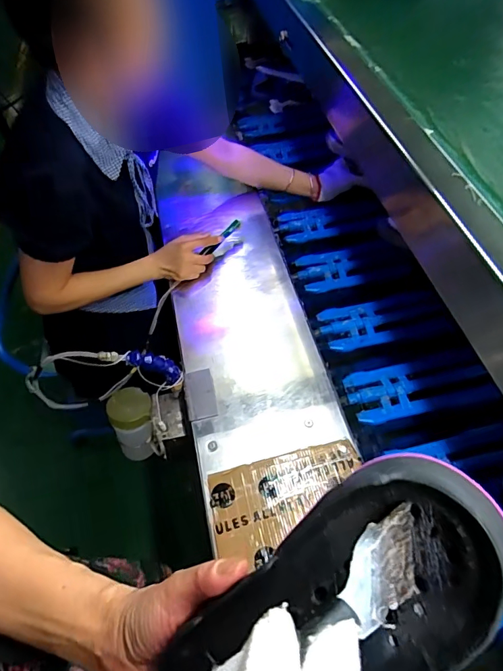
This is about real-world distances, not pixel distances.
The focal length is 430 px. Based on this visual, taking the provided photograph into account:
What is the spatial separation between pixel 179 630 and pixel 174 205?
2.780 ft

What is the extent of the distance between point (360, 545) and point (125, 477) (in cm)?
155.8

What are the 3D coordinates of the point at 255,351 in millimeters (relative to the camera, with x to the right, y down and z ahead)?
(5, 25, 751)

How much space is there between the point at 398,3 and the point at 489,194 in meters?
0.62

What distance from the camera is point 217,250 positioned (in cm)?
86.1

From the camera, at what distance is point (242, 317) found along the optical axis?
0.80 metres

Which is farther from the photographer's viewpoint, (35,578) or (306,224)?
(306,224)

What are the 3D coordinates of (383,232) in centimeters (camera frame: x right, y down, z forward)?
(23.6, -18.6, 76.7)

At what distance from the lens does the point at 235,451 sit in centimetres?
67.2

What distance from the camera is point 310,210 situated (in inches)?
39.03

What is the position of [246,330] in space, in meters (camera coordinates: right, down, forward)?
(-0.012, -0.012, 0.781)

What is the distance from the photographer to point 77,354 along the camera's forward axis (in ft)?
2.01

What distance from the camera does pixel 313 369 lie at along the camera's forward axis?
2.407 ft

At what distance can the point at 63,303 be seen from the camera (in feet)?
2.52

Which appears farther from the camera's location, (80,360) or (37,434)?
(37,434)

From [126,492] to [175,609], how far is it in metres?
1.46

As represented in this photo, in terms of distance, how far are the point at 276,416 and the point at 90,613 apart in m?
0.43

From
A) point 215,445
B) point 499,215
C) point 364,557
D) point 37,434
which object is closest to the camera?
point 364,557

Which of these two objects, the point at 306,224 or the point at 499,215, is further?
the point at 306,224

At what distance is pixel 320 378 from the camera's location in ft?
2.37

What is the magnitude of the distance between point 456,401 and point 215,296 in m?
0.47

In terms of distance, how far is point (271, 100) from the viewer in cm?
118.5

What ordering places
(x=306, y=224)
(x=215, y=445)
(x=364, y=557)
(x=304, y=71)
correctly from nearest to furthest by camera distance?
(x=364, y=557), (x=215, y=445), (x=306, y=224), (x=304, y=71)
